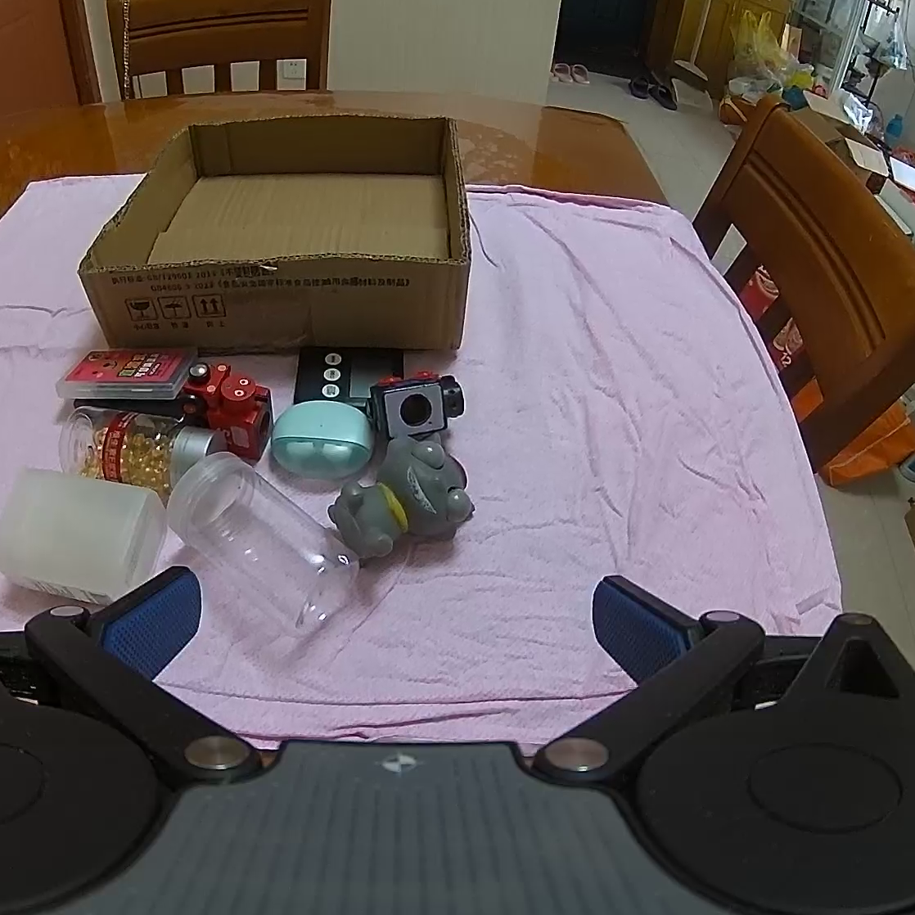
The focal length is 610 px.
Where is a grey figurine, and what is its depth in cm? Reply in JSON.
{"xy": [421, 496], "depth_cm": 29.2}
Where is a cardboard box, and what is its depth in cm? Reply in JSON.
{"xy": [271, 234], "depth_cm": 46.5}
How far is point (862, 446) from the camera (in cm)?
117.9
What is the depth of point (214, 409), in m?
0.326
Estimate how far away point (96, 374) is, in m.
0.358
